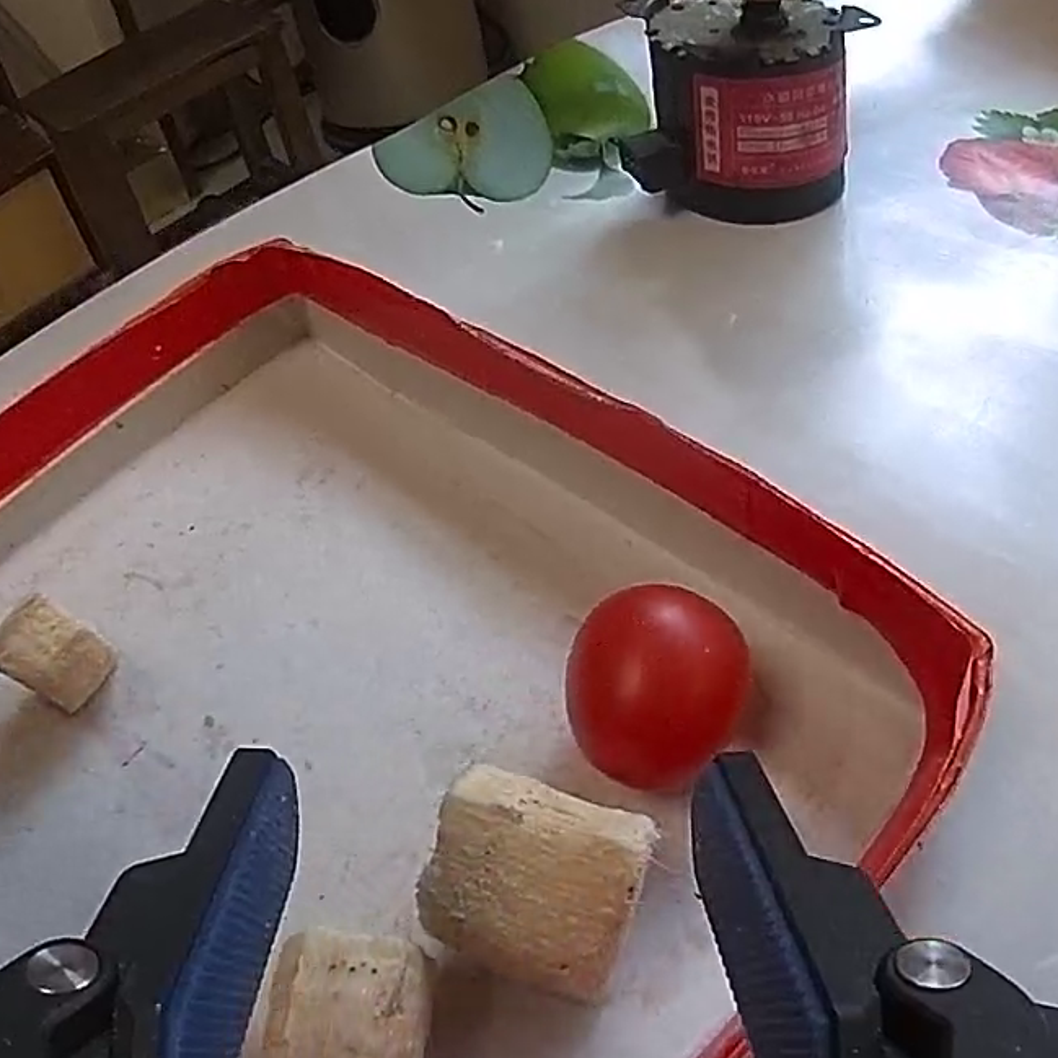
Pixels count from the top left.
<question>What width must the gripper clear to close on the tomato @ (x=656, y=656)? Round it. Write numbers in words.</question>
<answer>three centimetres</answer>
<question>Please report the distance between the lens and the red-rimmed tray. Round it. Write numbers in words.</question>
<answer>twenty-six centimetres</answer>
